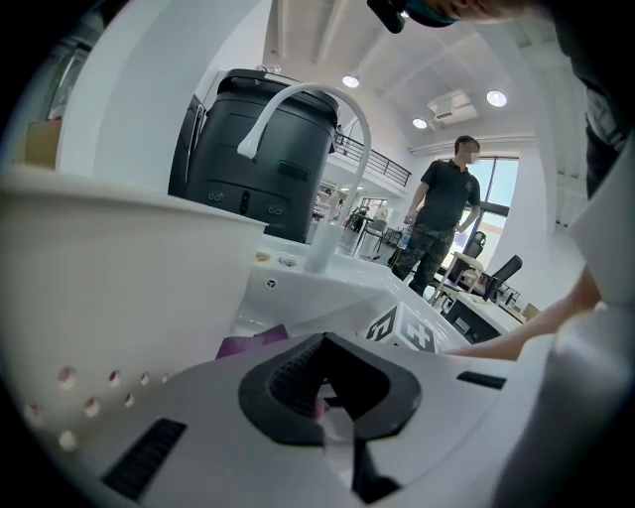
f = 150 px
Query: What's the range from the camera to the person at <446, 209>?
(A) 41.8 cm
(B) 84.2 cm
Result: B
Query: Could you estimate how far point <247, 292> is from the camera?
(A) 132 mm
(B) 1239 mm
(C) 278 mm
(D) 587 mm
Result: C
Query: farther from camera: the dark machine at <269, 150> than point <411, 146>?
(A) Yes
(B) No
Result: B
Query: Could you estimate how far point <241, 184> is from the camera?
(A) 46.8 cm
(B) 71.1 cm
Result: A
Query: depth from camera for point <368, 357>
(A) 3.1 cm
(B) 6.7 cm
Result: B
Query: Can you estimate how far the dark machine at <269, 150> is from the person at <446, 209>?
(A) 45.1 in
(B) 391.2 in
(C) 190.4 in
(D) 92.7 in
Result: A
